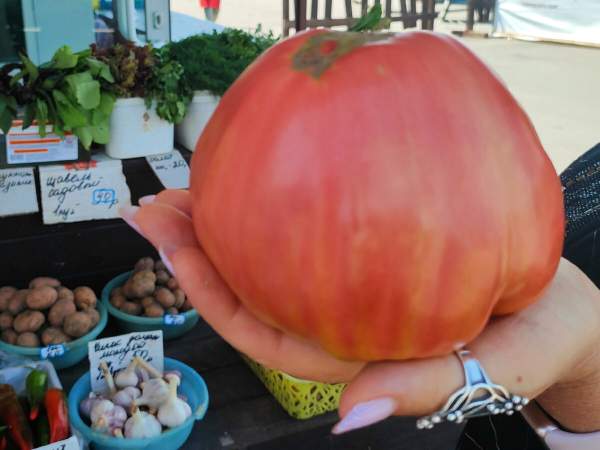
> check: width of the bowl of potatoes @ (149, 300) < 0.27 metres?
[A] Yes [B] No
[A]
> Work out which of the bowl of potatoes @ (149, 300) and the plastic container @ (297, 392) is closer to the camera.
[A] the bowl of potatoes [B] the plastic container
[B]
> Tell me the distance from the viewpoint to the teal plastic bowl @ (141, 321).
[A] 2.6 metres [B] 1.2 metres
[B]
